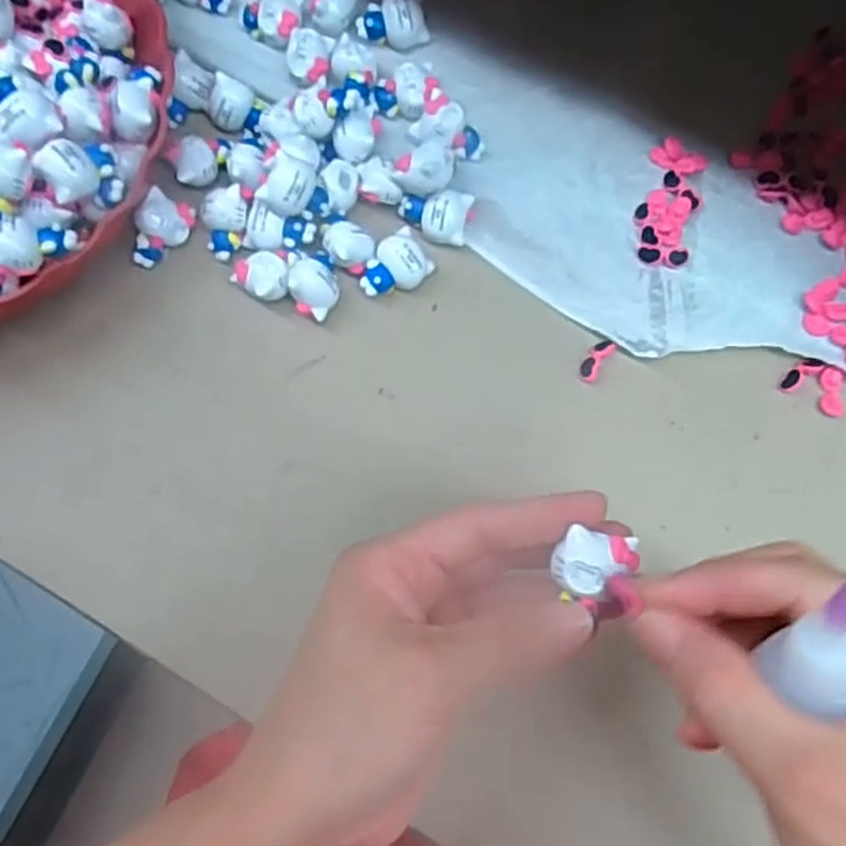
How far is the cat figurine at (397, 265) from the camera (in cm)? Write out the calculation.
Opposite edges: (360, 288), (421, 246)
True span ≈ 3.5 cm
Apparent span = sqrt((421 - 360)^2 + (288 - 246)^2) = 74 px
Focal length ≈ 780 px
Distance from the camera = focal length * true span / apparent span = 780 * 3.5 / 74 = 36.9 cm
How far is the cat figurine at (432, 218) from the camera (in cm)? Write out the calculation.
Opposite edges: (397, 209), (472, 209)
True span ≈ 3.6 cm
Apparent span = 472 - 397 = 75 px
Distance from the camera = focal length * true span / apparent span = 780 * 3.6 / 75 = 37.4 cm
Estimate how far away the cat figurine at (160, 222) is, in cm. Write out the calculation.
Opposite edges: (180, 202), (141, 267)
True span ≈ 3.7 cm
Apparent span = sqrt((180 - 141)^2 + (267 - 202)^2) = 76 px
Distance from the camera = focal length * true span / apparent span = 780 * 3.7 / 76 = 38.0 cm
